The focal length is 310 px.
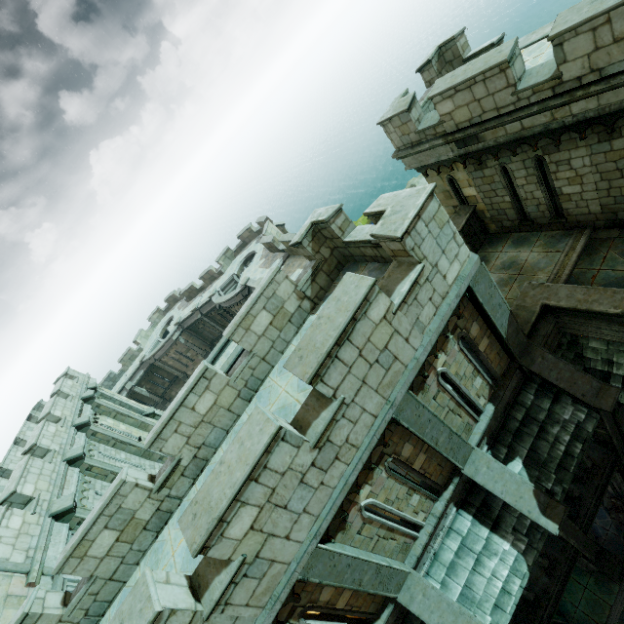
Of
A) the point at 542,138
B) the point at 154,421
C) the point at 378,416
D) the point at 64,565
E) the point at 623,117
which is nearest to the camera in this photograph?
the point at 378,416

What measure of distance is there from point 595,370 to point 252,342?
9400 mm

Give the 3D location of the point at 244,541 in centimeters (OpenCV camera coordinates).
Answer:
(-103, 348, 473)

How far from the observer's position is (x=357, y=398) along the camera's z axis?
5465 millimetres

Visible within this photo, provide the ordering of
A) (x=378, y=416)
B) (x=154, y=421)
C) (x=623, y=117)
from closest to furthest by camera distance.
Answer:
(x=378, y=416) < (x=623, y=117) < (x=154, y=421)

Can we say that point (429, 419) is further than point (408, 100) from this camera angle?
No

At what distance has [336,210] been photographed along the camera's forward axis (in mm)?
7859

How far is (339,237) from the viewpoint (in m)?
8.09

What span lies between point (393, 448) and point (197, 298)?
1353 inches

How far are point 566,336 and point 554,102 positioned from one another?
605cm

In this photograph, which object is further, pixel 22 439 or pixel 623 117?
pixel 22 439

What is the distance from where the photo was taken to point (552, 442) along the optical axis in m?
8.31

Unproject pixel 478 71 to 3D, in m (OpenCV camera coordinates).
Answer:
(4.12, -5.96, 7.74)

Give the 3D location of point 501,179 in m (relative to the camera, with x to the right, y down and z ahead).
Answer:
(6.16, -4.29, 10.14)

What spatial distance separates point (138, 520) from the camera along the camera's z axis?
7242 mm

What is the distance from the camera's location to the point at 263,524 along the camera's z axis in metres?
4.86

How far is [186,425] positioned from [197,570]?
10.1 feet

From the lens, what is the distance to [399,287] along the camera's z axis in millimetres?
5762

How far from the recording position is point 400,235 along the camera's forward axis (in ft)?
17.5

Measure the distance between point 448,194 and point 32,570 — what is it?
1815 centimetres

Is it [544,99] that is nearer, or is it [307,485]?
[307,485]

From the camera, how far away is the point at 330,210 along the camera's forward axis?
8.00 m

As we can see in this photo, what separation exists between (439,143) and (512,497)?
1019cm
